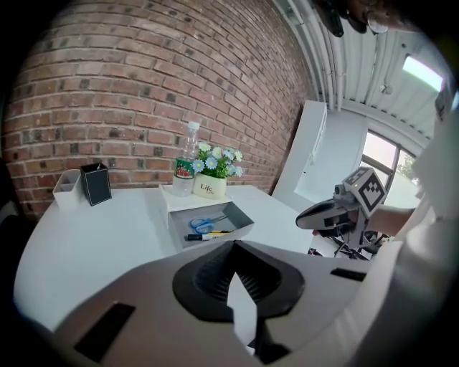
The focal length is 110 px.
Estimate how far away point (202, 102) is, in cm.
43.4
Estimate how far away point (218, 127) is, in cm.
55.6
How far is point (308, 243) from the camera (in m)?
0.38
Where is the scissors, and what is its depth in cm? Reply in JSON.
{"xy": [203, 226], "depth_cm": 31.8}
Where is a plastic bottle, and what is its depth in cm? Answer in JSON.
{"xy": [183, 175], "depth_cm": 30.1}
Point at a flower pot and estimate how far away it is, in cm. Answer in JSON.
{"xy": [211, 188], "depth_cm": 35.6}
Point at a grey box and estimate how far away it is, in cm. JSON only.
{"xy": [238, 222], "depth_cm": 38.0}
